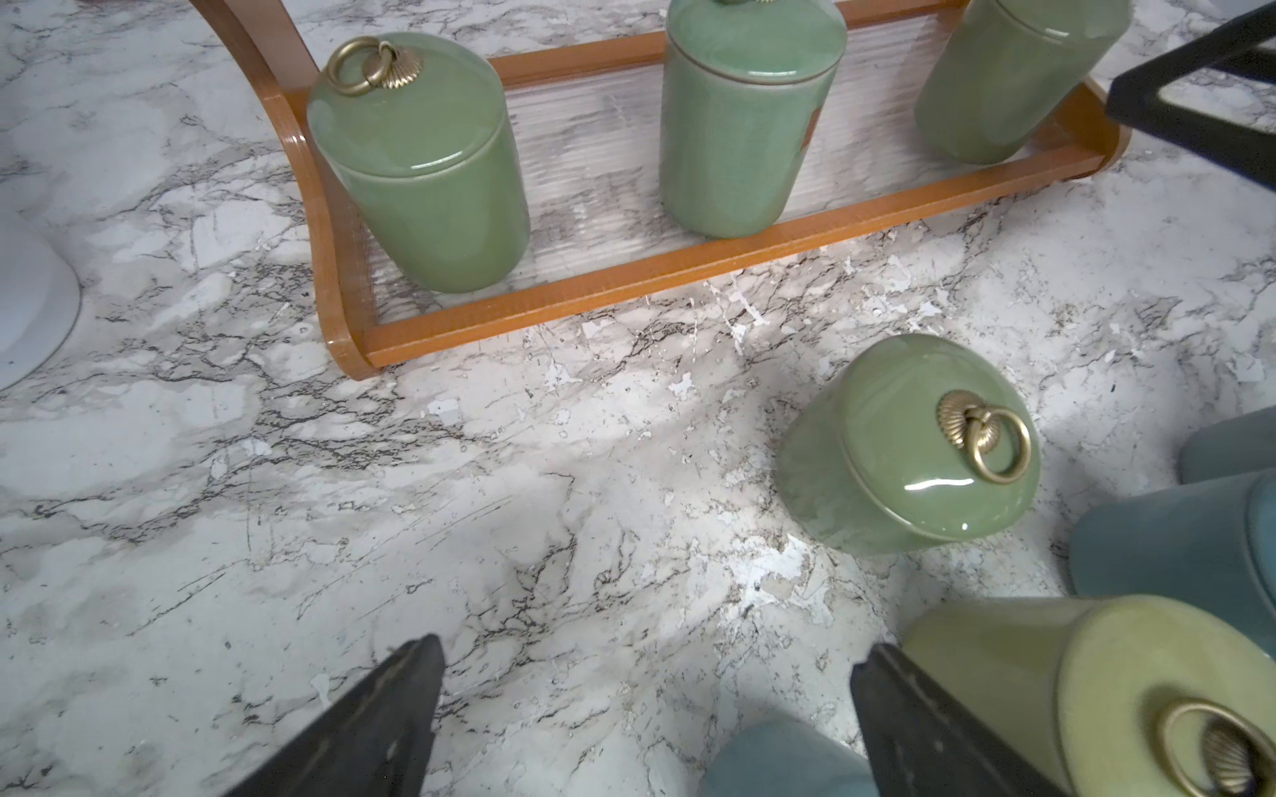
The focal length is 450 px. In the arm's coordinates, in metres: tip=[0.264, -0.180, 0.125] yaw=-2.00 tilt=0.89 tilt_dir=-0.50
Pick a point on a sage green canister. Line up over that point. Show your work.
Sage green canister: at (910, 460)
Where the gripper would land: (622, 636)
Error right in the picture ≈ 0.091 m
Error up in the picture ≈ 0.051 m
Picture right, in the arm's axes = (cos(yaw), sin(yaw)) = (cos(-2.00), sin(-2.00)) = (-0.416, -0.909)
Picture up, in the arm's axes = (-sin(yaw), cos(yaw)) = (0.909, -0.416)
Move = error right × picture right + error up × picture up = 0.091 × (-0.416, -0.909) + 0.051 × (0.909, -0.416) = (0.009, -0.104) m
New position = tip + move = (0.264, -0.180) + (0.009, -0.104) = (0.273, -0.284) m
Distance to move = √(0.009² + (-0.104)²) = 0.104 m
Lined up before moving (within 0.02 m)? 0.104 ≥ 0.02, so no
